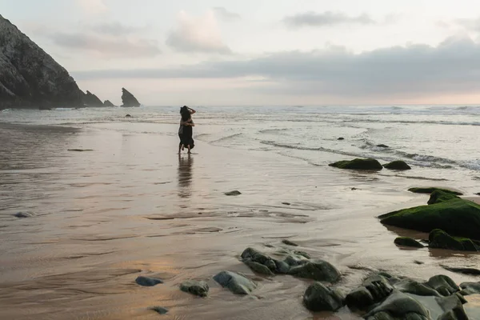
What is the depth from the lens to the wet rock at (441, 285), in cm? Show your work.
Edges: (432, 276), (456, 292)
Real size across the line of sight ≈ 26.5 cm
Size in the image = √((456 − 432)² + (292 − 276)²) = 29 px
Focal length ≈ 430 px
Depth = focal length × real size / size in the image = 430 × 26.5 / 29 = 392.9 cm
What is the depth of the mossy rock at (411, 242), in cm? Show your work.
Edges: (393, 243), (424, 245)
Real size across the line of sight ≈ 39.1 cm
Size in the image = √((424 − 393)² + (245 − 243)²) = 31 px
Depth = focal length × real size / size in the image = 430 × 39.1 / 31 = 542.4 cm
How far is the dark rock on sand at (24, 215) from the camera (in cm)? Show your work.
Edges: (13, 214), (34, 214)
Real size across the line of sight ≈ 31.4 cm
Size in the image = 34 − 13 = 21 px
Depth = focal length × real size / size in the image = 430 × 31.4 / 21 = 643.0 cm
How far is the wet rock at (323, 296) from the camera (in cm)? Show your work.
Edges: (302, 298), (343, 298)
Real size across the line of sight ≈ 34.2 cm
Size in the image = 343 − 302 = 41 px
Depth = focal length × real size / size in the image = 430 × 34.2 / 41 = 358.7 cm
